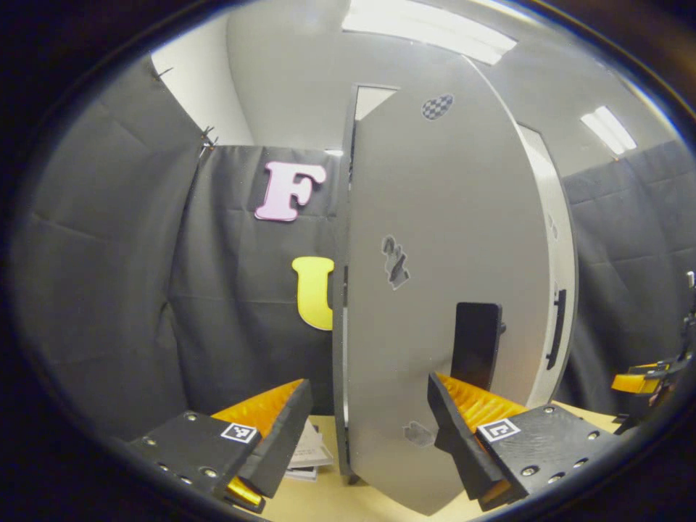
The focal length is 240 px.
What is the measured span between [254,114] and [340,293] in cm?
269.0

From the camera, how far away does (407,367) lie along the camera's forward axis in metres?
0.213

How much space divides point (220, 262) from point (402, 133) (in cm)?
87.0

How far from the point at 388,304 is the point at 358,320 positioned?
0.067m

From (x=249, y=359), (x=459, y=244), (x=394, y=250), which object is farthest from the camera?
(x=249, y=359)

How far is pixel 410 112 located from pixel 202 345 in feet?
3.415

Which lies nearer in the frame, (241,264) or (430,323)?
(430,323)

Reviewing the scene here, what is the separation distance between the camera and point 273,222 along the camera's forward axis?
3.114ft

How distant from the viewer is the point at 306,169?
1.024m

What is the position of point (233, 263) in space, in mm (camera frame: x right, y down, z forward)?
(-474, 10, 871)

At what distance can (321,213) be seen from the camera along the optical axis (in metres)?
1.002

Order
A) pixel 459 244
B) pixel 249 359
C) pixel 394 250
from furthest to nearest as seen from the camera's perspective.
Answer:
pixel 249 359, pixel 394 250, pixel 459 244

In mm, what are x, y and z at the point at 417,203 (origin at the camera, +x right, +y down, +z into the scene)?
(73, -69, 229)

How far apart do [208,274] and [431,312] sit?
35.80 inches

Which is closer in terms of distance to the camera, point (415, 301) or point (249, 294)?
point (415, 301)

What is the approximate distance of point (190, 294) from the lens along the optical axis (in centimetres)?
78.7

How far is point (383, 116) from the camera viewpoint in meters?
0.301

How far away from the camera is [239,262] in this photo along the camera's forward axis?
878 millimetres

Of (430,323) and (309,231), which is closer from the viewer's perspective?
(430,323)

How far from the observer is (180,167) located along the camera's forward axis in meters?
0.796

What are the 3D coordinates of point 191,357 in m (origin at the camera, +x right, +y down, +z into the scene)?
(-0.659, 0.445, 0.714)

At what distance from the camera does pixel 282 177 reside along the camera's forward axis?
0.998 meters

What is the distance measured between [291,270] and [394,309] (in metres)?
0.732
